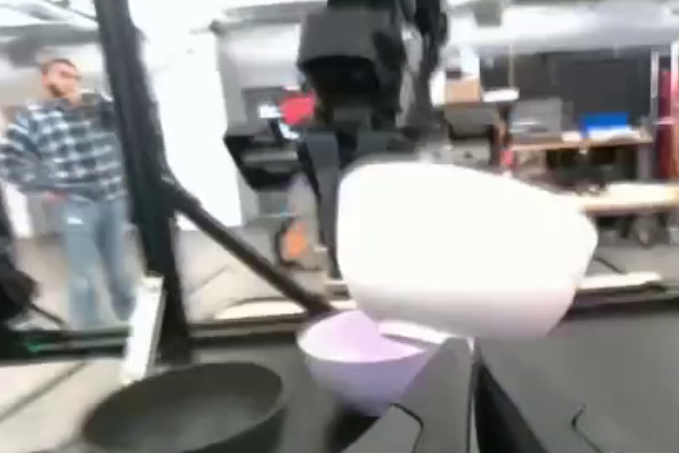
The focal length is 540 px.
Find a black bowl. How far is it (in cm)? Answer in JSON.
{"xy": [198, 415], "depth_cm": 45.7}
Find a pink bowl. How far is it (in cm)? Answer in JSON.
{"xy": [367, 364], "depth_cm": 46.1}
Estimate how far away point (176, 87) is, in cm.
417.1
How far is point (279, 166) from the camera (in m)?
0.368
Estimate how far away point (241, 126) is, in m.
0.359
